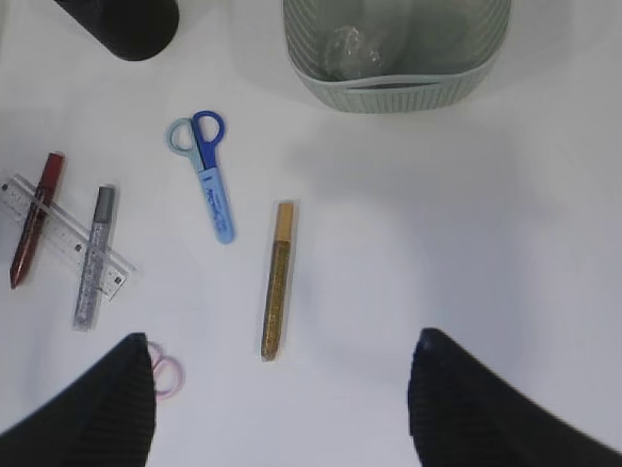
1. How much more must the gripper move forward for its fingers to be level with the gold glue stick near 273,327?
0.257 m
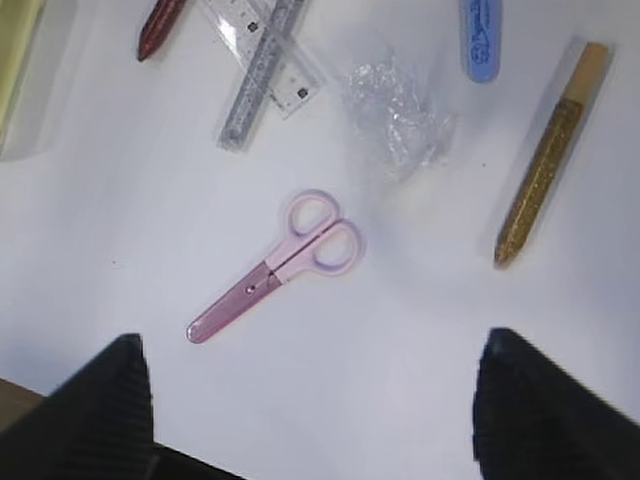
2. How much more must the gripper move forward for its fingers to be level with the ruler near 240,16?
0.310 m
